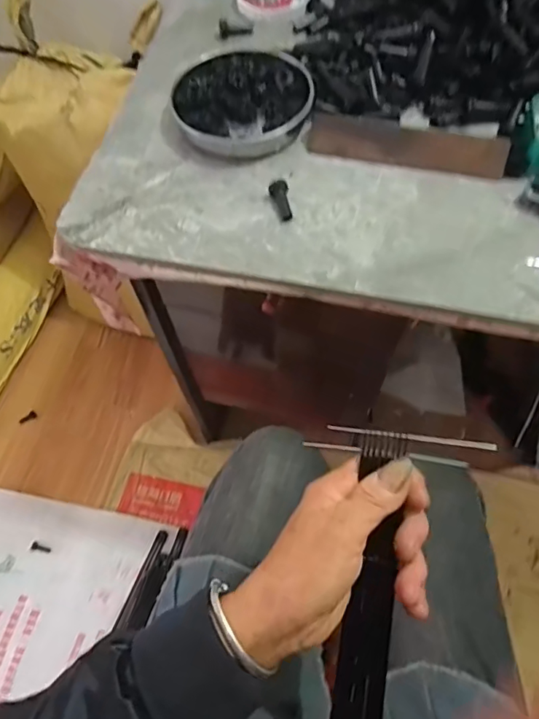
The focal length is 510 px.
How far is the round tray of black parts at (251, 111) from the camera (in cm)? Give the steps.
Edge pixels: (170, 104), (313, 104)
True size ≈ 14.3 cm
Apparent size = 313 − 170 = 143 px
Depth = focal length × true size / apparent size = 510 × 14.3 / 143 = 51.0 cm
